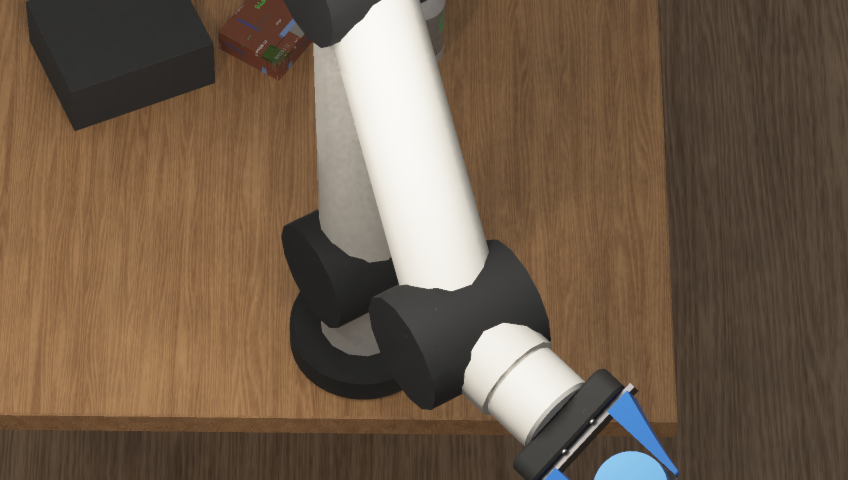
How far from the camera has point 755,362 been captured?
14.671 ft

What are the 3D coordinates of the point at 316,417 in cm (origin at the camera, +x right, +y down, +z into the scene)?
(-10.2, 16.9, 351.0)

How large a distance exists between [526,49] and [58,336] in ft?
1.899

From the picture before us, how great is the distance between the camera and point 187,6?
3705 millimetres

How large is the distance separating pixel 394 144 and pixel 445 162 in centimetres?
4.6

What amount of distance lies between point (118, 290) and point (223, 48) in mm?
309

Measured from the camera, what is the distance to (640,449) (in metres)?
4.398

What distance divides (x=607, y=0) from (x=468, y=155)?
0.809 feet

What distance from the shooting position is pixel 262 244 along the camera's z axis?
362.1 cm

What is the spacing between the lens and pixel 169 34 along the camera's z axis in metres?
3.684

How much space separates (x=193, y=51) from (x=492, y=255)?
661 mm

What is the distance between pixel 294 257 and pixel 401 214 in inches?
14.17

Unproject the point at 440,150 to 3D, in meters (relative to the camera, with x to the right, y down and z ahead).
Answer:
(0.014, -0.075, 3.088)

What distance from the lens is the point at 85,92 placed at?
365.1 cm

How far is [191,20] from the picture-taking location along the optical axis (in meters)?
3.695

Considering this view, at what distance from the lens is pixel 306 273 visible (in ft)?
11.230

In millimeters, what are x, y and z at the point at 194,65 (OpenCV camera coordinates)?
(-229, -174, 3694)

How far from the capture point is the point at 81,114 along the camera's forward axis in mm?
3676
